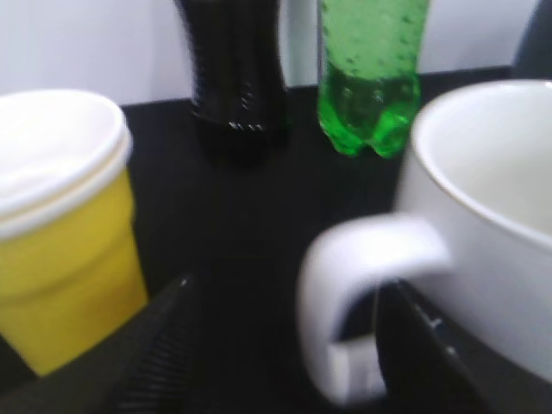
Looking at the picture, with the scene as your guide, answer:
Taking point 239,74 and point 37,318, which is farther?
point 239,74

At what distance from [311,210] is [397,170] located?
0.063 meters

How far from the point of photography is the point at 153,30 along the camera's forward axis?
0.310 m

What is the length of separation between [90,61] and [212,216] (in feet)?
0.584

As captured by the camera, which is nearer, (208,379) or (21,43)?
(208,379)

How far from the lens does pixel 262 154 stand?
26.1 cm

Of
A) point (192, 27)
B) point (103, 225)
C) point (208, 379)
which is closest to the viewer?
point (103, 225)

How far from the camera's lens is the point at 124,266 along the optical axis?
14.4cm

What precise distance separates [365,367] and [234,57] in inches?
6.43

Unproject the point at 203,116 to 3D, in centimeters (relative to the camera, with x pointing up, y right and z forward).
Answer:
(4.5, -4.3, 25.2)

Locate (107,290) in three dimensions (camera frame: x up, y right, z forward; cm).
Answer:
(-3.1, -5.4, 13.7)

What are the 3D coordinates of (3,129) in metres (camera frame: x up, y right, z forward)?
(0.021, -0.090, 0.142)

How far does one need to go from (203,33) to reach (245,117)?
51 mm

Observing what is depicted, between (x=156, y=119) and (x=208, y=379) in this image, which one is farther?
(x=156, y=119)

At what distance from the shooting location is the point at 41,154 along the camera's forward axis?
14.3cm

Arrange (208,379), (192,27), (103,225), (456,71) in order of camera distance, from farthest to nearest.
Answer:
(456,71)
(192,27)
(208,379)
(103,225)

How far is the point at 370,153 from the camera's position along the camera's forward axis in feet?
0.860

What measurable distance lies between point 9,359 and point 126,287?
58mm

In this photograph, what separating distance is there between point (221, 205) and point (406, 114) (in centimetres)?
12.2

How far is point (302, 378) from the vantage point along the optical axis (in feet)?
0.479

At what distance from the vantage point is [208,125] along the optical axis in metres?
0.253

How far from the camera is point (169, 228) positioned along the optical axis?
0.703ft

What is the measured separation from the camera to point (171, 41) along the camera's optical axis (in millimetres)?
317
